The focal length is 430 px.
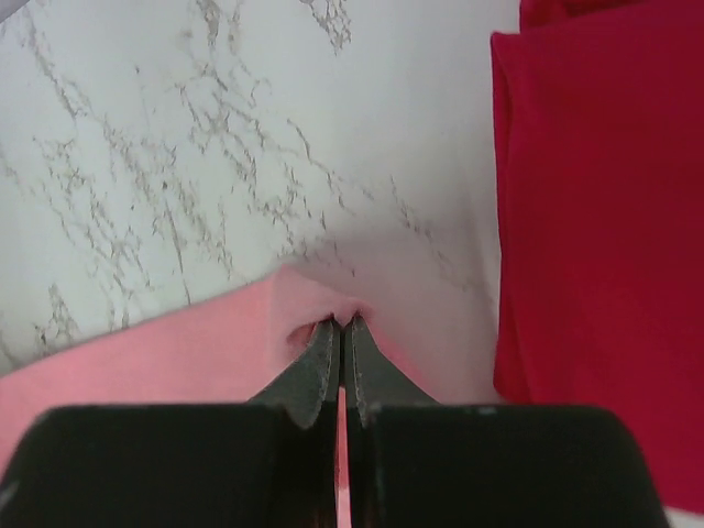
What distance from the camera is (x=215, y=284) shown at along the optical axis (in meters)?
0.287

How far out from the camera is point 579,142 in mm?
161

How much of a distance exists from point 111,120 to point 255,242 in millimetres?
153

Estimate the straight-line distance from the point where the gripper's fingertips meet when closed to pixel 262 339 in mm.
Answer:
142

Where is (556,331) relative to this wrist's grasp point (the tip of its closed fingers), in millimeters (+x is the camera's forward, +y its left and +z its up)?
(23, -85, -6)

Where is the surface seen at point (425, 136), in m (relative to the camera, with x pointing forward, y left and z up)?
(0.219, -0.038, 0.065)

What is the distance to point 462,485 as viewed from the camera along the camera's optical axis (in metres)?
0.030

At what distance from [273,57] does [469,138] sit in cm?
12.5

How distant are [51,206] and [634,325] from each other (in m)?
0.409

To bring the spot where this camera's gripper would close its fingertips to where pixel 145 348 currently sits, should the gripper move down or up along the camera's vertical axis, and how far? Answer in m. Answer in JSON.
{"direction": "down", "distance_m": 0.042}

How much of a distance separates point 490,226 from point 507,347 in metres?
0.059

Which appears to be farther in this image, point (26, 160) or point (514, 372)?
point (26, 160)

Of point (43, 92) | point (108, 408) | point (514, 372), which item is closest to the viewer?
point (108, 408)

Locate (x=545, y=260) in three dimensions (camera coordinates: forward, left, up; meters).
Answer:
(0.173, -0.079, 0.002)

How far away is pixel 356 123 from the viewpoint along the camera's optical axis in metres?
0.233

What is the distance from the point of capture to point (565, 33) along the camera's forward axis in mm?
158

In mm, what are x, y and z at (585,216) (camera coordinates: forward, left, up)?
(165, -91, 19)

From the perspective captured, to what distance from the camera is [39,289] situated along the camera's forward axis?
0.372 m

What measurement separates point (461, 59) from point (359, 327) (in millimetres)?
150

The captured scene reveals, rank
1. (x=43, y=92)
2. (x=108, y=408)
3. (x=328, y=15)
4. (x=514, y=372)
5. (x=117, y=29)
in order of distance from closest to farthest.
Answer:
1. (x=108, y=408)
2. (x=514, y=372)
3. (x=328, y=15)
4. (x=117, y=29)
5. (x=43, y=92)

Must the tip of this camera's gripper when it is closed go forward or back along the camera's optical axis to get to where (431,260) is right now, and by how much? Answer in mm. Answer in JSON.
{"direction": "forward", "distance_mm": 75}

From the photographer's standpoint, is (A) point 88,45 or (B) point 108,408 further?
(A) point 88,45

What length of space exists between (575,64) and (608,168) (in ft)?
0.132

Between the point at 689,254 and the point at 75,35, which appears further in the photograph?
the point at 75,35

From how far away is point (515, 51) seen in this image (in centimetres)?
16.2

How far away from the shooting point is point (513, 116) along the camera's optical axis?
169mm

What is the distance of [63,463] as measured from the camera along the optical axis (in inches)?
1.24
